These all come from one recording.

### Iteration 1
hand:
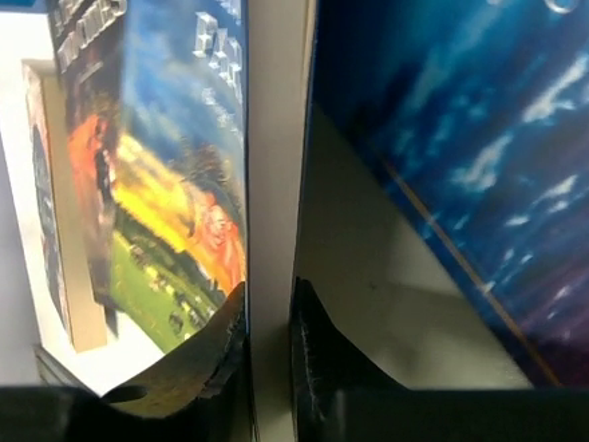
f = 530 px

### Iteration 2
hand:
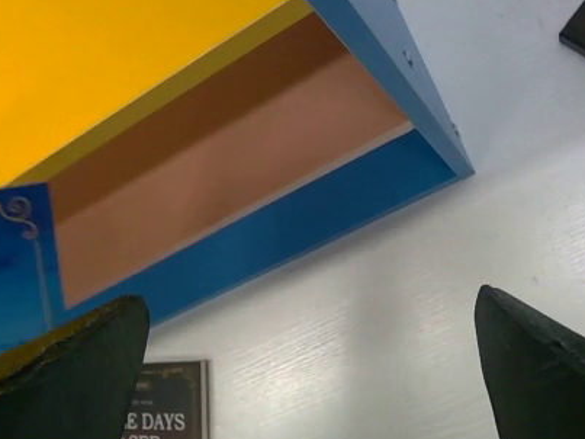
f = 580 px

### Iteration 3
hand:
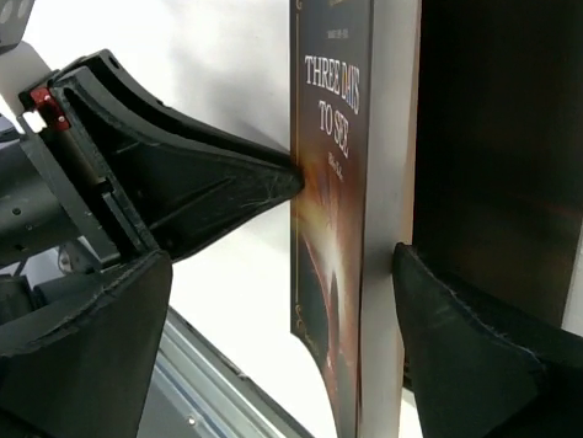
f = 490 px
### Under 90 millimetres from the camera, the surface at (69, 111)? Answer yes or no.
no

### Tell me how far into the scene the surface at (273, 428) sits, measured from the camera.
359 millimetres

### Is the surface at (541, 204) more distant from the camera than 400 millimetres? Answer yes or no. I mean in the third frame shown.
no

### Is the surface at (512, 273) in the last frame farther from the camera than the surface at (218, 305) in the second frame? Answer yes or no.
no

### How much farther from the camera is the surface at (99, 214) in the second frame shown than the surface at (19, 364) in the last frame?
313 millimetres

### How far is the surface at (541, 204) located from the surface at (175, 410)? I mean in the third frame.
416 millimetres

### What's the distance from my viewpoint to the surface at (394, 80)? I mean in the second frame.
253 millimetres

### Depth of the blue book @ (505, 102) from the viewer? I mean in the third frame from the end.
95 millimetres

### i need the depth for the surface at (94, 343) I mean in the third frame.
96 millimetres

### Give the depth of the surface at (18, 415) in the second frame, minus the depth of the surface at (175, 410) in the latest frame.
-392 millimetres

